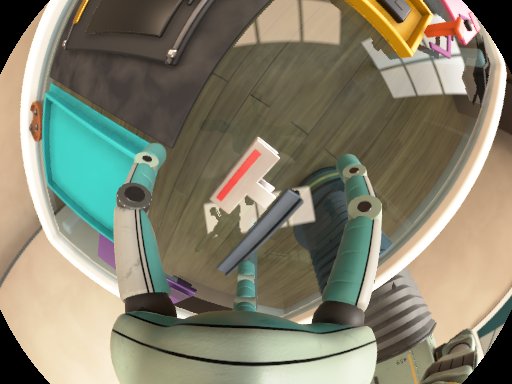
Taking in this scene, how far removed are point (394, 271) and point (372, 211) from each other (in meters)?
0.40

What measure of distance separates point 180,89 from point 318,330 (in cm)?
19.8

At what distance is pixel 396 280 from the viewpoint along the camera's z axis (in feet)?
1.03

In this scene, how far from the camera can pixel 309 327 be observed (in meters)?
0.03

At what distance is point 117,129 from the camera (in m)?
0.16

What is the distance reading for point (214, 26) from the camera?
10.5cm

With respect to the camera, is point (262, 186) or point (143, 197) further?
point (262, 186)

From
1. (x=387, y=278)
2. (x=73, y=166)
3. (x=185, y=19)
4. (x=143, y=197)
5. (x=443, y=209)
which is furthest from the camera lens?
(x=387, y=278)

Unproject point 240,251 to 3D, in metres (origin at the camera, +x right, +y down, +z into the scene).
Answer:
(-0.024, 0.093, 0.253)

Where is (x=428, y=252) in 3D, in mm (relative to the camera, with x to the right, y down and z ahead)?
(1506, 528, 859)

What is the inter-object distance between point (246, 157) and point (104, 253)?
434 millimetres

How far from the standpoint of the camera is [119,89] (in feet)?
0.42

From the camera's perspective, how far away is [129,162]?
0.18 meters

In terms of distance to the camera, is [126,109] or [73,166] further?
[73,166]

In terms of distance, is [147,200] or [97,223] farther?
[97,223]

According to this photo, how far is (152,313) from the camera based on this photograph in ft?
0.11

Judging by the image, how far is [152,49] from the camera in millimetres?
105

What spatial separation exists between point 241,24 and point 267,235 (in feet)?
0.82

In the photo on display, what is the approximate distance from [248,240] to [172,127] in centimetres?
18.0

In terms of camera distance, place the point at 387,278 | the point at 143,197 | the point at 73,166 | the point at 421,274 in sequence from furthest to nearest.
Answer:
the point at 421,274, the point at 387,278, the point at 73,166, the point at 143,197

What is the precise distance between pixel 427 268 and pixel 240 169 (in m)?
1.74

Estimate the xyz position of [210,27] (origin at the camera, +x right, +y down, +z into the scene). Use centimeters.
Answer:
(-4.4, -15.9, 10.5)

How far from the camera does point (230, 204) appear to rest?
0.19 m
